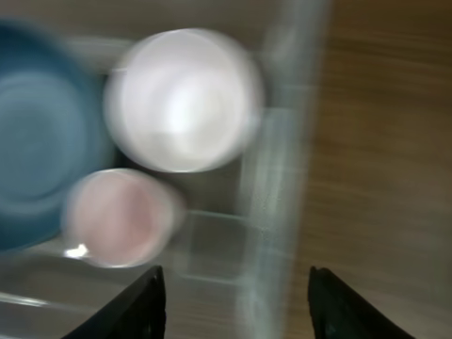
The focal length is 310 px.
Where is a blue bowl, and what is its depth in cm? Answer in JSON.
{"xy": [28, 142], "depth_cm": 30.6}
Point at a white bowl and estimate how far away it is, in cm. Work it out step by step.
Pixel: (184, 90)
Endpoints: (183, 29), (183, 171)
Apparent size = 171 - 29 = 142 px
Physical size: about 11.9 cm
Depth = focal length * physical size / apparent size = 310 * 11.9 / 142 = 26.0 cm
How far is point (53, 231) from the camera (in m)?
0.262
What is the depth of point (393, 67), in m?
0.319
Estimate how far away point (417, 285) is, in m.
0.312
